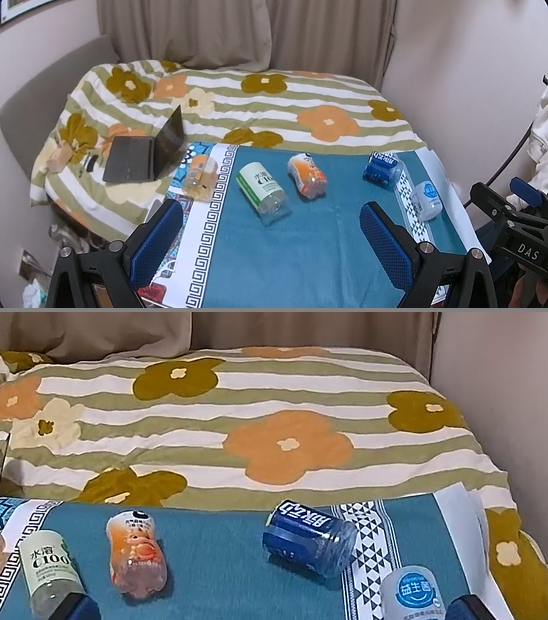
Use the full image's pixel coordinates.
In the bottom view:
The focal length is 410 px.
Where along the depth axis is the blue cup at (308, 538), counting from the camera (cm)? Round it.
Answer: About 41 cm.
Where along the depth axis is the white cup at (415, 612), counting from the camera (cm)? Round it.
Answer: About 34 cm.
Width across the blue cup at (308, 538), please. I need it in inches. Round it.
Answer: Somewhere near 3 in.
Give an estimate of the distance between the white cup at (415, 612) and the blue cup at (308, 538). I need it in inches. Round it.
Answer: Somewhere around 5 in.
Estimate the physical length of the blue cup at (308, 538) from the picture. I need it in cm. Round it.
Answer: About 10 cm.
